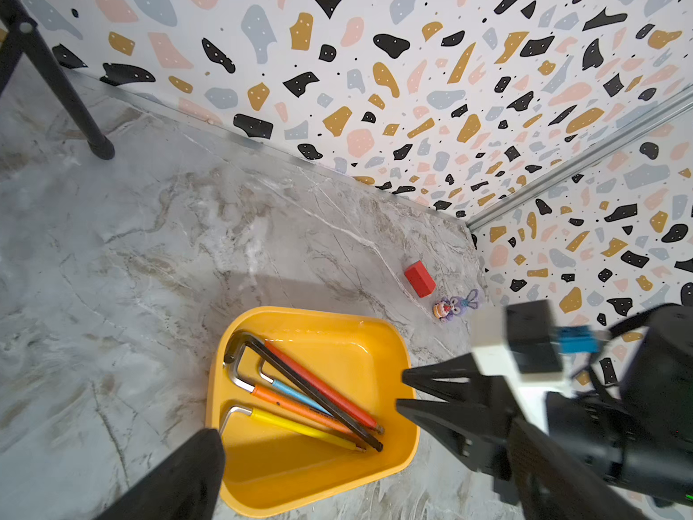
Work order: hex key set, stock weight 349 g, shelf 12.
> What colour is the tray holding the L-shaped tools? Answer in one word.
Yellow
> Work out how far the small red block at (419,279) is from the camera's viewpoint. Use cm. A rough figure will do. Leave out the unit.
54
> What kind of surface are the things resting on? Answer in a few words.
A grey marble-patterned surface
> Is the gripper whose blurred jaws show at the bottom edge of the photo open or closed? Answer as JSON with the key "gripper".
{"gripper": "open"}
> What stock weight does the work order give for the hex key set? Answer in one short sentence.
The stock weight is 349 g.
